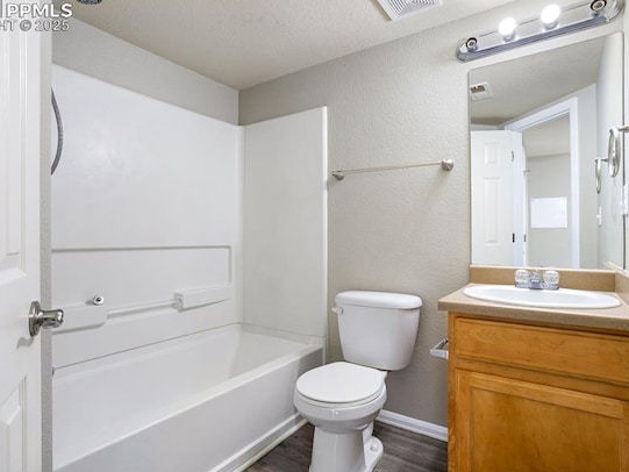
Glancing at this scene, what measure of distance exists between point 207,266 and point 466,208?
1704 millimetres

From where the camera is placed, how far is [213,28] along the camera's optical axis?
2.03m

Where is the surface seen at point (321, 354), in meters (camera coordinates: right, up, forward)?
(0.04, -0.77, 2.38)

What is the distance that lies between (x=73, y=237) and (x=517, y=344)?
2034 mm

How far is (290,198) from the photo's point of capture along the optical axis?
257cm

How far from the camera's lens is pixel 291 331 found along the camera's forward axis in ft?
8.36

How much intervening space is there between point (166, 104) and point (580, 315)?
2328mm

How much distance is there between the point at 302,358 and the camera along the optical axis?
2215 mm

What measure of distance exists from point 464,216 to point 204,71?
1.97 metres

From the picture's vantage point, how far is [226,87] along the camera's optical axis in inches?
110

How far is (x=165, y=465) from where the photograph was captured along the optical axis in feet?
4.68

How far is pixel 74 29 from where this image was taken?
190 cm

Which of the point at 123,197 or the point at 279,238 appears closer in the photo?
the point at 123,197

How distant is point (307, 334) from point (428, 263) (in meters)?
0.94

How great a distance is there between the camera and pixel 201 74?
2.60 m

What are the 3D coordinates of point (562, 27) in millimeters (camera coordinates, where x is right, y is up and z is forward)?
(1139, 962, 1757)

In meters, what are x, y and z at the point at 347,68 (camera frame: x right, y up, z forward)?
(0.20, 1.08, 2.38)

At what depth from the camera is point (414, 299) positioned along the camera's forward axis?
6.67ft

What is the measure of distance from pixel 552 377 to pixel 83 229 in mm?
2144

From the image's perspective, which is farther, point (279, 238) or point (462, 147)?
point (279, 238)
